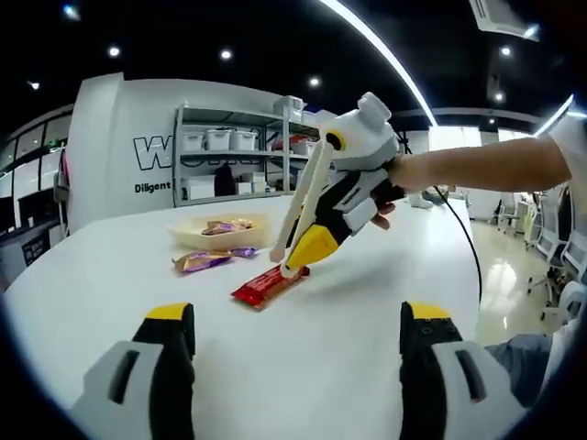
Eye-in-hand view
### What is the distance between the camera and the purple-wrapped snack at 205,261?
23.3 centimetres

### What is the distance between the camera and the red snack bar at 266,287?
17.6 centimetres

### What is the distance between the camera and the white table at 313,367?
9.7 centimetres

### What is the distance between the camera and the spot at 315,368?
9.6 centimetres

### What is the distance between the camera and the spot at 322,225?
17.1 centimetres

